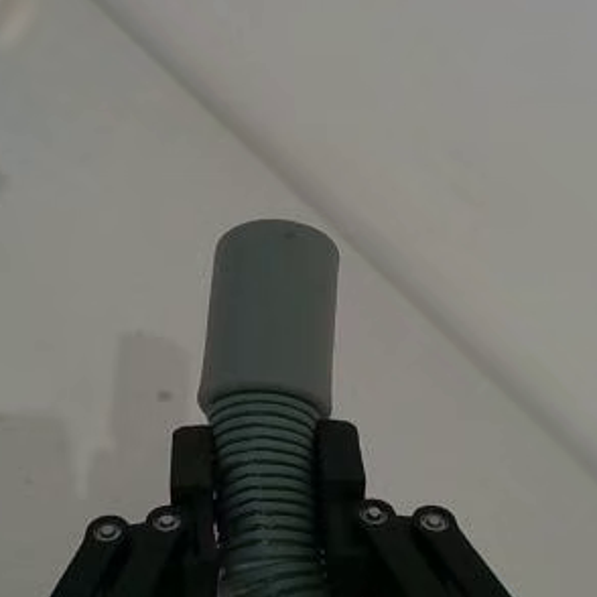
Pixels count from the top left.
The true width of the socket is 1 in.
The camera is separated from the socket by 7 in.
